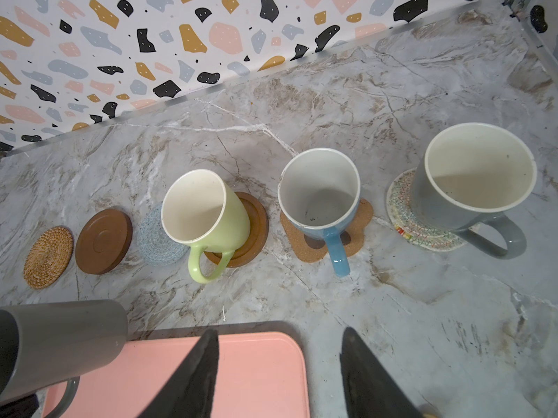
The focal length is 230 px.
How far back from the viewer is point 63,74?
46.4 centimetres

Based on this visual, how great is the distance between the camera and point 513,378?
9.11 inches

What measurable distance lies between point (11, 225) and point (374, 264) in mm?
721

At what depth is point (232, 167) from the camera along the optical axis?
1.326 feet

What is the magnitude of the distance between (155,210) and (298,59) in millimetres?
382

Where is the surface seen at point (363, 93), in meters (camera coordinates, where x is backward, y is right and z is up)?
(-0.383, 0.138, 0.177)

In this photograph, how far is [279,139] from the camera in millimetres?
396

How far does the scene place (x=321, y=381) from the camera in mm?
271

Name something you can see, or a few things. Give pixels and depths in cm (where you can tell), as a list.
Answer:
- light grey cup [475, 177]: 24.9 cm
- blue cup [319, 195]
- dark grey cup [40, 347]: 21.6 cm

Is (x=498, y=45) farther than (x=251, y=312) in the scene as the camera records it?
Yes

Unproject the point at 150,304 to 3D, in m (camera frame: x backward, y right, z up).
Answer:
(-0.359, -0.195, -0.136)

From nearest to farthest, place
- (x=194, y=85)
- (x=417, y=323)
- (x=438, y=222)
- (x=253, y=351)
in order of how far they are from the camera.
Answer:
(x=438, y=222) < (x=417, y=323) < (x=253, y=351) < (x=194, y=85)

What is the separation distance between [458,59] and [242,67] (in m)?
0.380

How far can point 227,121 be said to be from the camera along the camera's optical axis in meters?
0.441

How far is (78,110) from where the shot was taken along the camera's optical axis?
0.543 m

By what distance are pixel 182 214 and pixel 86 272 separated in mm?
253

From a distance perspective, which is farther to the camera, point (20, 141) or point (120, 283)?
point (20, 141)

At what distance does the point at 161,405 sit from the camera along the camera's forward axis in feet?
0.197
